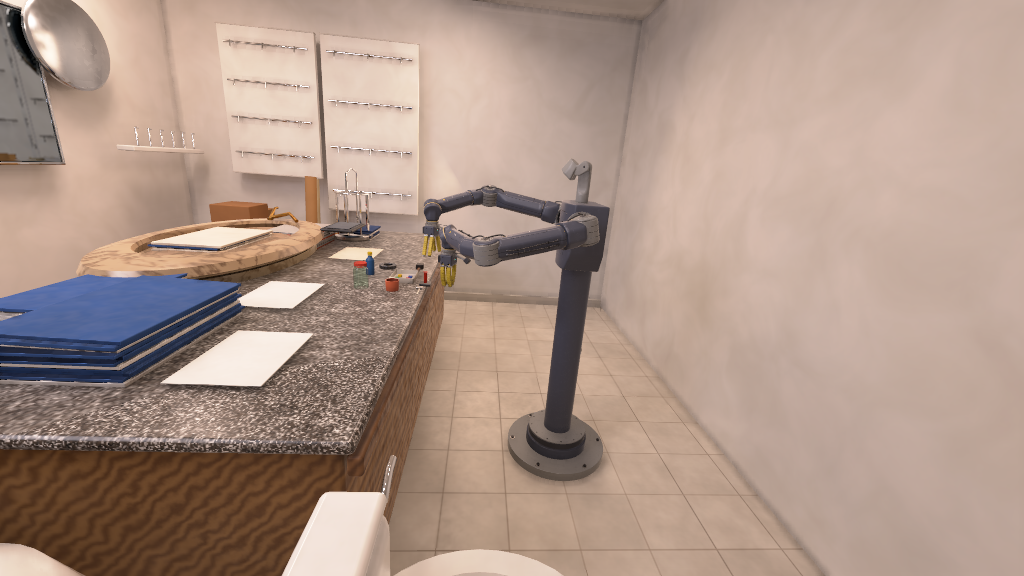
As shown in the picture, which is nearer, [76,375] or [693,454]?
[76,375]

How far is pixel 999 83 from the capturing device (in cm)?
116.6

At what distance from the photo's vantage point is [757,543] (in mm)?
1761

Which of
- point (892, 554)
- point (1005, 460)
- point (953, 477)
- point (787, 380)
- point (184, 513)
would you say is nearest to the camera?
point (184, 513)

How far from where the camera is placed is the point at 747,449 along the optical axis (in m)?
2.13

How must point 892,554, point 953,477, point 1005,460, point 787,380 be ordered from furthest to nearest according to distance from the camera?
point 787,380
point 892,554
point 953,477
point 1005,460

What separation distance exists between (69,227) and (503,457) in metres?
3.58

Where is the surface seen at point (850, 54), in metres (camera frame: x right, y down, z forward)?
(1.407, -0.970, 1.652)

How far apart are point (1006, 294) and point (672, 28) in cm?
305.2

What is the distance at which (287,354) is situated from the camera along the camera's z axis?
127.6 cm

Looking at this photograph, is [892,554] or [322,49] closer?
[892,554]

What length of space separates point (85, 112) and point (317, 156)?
5.241 ft

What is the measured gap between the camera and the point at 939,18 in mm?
1332

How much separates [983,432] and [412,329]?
1.89 metres

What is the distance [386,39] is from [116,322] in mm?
3671

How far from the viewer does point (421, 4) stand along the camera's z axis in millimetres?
3772

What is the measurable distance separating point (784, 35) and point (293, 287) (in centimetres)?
275.8

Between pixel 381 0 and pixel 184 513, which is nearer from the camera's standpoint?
pixel 184 513

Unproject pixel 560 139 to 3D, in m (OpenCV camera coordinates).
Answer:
(0.514, -1.574, 4.215)

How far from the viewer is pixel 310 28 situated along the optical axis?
3766 mm

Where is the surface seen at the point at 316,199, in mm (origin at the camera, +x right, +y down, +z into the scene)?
(-1858, -841, 3779)

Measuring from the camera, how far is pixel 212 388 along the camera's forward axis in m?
1.09

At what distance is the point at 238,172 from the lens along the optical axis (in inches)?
154.71
